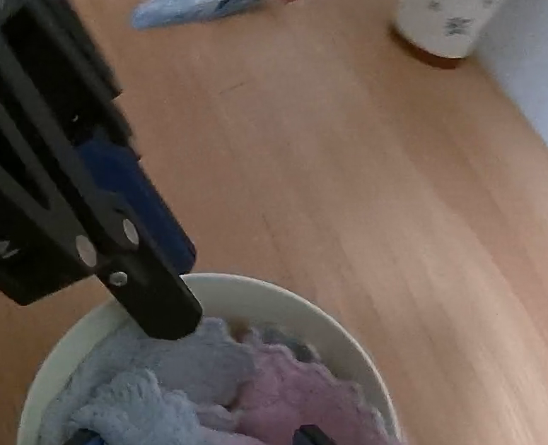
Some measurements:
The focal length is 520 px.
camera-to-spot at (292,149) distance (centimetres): 30
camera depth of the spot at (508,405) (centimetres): 25
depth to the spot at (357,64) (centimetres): 37
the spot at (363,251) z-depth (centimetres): 28
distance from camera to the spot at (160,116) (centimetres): 30
